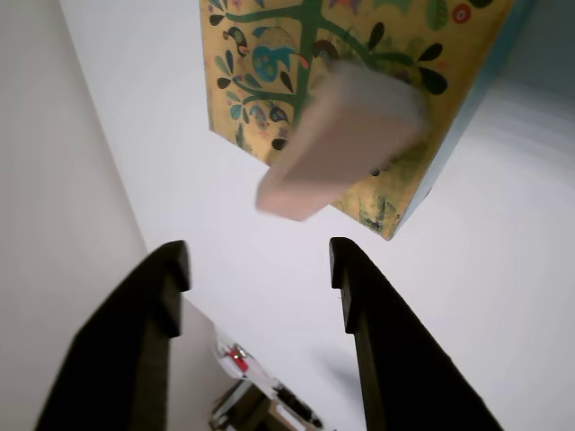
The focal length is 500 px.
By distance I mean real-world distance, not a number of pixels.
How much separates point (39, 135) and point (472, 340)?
49.2 centimetres

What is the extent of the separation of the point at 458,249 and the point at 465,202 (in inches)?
1.16

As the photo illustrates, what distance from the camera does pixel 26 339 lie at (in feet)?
1.771

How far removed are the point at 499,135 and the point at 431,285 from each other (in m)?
0.105

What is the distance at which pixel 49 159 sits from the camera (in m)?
0.501

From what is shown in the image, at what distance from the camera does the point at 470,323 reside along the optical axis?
267 mm

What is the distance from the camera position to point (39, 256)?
53.2cm

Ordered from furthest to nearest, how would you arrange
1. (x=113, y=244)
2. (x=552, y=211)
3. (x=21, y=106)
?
(x=113, y=244), (x=21, y=106), (x=552, y=211)

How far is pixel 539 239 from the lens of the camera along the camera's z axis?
0.212m

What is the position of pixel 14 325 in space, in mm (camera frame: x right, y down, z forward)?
(-412, 151, 515)

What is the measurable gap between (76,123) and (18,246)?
0.170 meters

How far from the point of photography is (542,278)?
220mm

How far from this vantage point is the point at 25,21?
40.0 centimetres

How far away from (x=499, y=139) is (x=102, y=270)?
603 millimetres

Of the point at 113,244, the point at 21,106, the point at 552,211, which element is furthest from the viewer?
the point at 113,244

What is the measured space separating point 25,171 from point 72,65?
13.5 centimetres

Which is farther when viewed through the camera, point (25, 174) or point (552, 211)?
point (25, 174)

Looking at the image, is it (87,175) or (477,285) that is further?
(87,175)

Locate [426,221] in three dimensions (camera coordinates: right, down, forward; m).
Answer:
(0.054, 0.005, 0.255)

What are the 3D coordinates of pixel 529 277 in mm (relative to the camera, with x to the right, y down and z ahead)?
(103, 33, 225)

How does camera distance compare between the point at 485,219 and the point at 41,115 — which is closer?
the point at 485,219

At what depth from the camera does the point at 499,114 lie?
7.80 inches

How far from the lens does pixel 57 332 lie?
0.591 m
